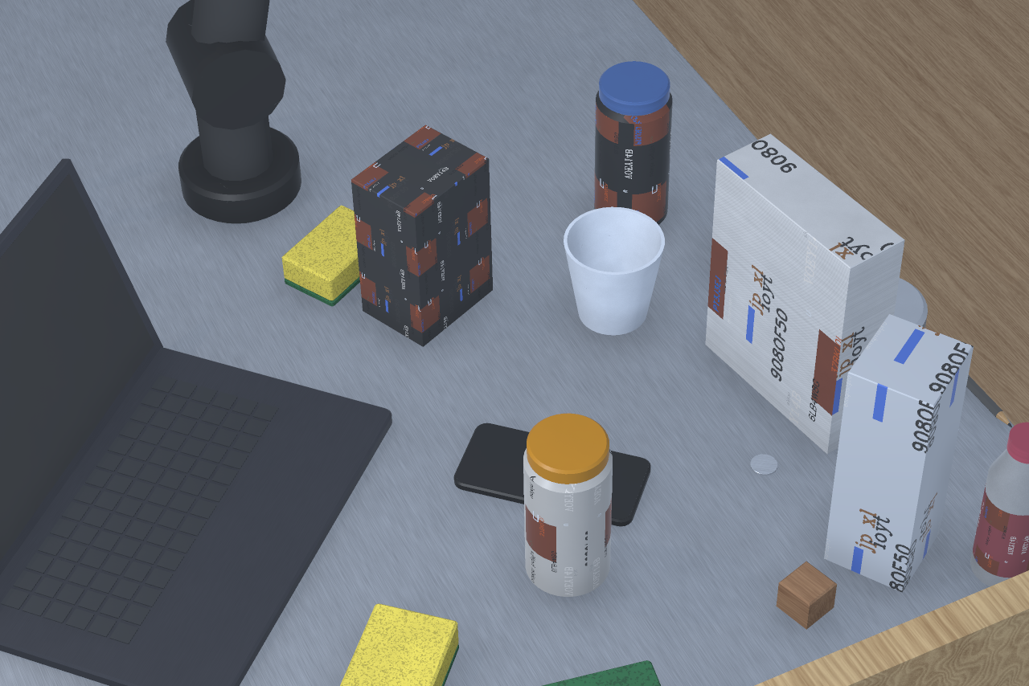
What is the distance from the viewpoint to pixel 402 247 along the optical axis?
1847mm

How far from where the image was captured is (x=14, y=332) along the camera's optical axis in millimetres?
1730

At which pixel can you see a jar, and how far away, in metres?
[567,504], 1.634 metres

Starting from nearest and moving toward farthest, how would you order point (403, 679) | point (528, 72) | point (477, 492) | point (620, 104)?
point (403, 679)
point (477, 492)
point (620, 104)
point (528, 72)

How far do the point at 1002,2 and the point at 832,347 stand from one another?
173.3 cm

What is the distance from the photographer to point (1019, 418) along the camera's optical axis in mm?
2713

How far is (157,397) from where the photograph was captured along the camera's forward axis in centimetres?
186.0

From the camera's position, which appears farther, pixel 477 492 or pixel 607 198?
pixel 607 198

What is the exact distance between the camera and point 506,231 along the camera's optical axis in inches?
79.56

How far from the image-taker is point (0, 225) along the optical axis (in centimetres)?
203.8

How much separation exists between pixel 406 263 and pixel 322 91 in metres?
0.37

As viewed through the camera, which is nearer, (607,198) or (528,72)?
(607,198)

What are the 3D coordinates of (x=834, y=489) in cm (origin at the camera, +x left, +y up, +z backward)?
(-24.3, -11.1, -168.1)

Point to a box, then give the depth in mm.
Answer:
(896,451), 1617 mm

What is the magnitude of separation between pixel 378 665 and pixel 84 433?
34.9cm

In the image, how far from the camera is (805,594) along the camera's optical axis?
5.498 feet

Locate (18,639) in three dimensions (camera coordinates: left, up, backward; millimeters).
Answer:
(376, -225, -1681)

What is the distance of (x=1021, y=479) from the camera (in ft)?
5.37

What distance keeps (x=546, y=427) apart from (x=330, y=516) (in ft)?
0.72
